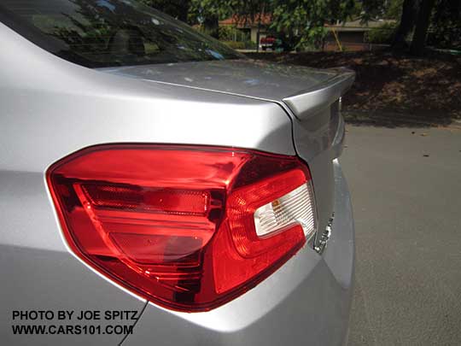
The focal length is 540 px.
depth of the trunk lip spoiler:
1.6 m.
